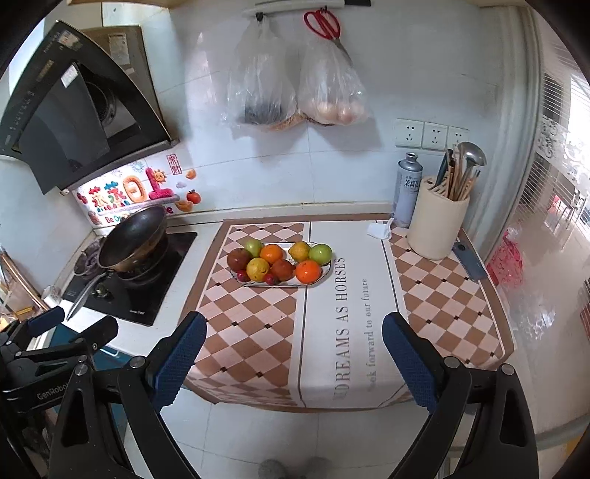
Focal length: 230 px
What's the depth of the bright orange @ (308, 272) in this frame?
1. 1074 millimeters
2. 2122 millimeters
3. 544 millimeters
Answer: 3
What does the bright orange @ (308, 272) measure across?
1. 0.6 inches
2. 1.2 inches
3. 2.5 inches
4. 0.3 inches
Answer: 3
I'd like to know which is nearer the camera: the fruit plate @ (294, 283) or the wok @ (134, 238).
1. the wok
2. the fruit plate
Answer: 2
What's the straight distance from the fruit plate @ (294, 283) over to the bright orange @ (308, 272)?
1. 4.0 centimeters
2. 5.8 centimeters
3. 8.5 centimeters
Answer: 2
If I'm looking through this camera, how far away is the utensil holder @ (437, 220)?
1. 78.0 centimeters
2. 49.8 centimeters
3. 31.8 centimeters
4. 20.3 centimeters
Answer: 2
